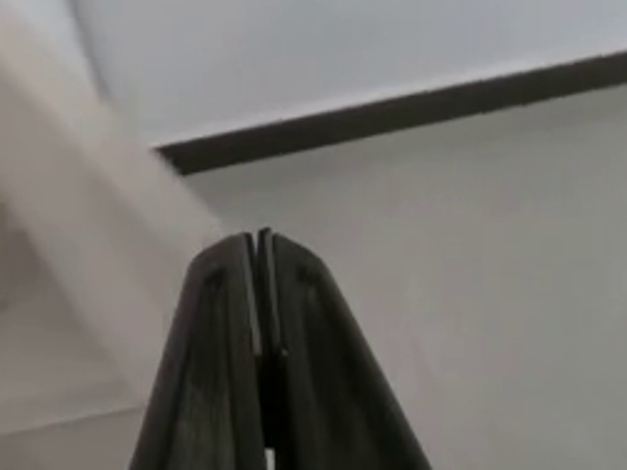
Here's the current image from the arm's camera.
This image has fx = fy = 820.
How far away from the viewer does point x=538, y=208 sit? 109.8 centimeters
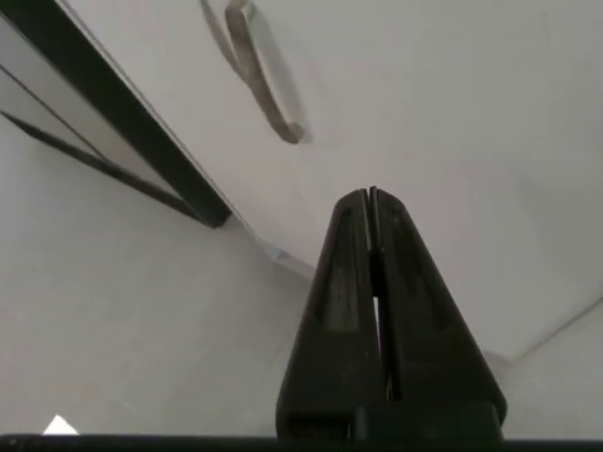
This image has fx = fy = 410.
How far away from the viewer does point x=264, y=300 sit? 100.5 centimeters
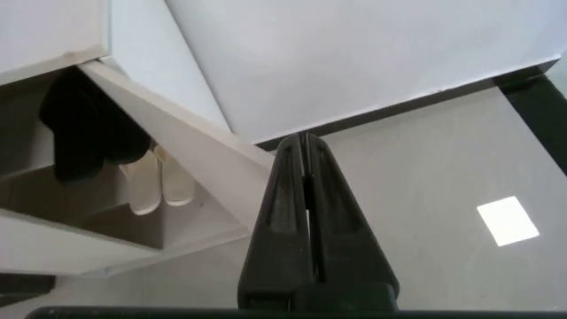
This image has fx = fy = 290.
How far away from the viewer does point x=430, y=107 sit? 113.2 centimeters
